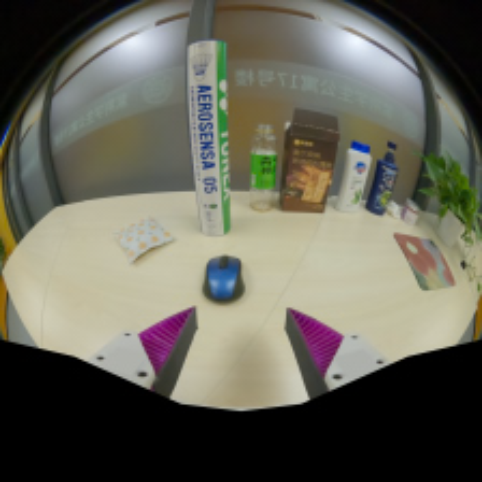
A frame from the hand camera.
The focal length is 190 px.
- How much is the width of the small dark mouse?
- 53 mm
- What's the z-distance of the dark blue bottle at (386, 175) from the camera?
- 388 mm
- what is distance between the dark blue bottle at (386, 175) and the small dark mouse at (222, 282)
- 517 mm
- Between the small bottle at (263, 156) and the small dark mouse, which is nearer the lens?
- The small dark mouse
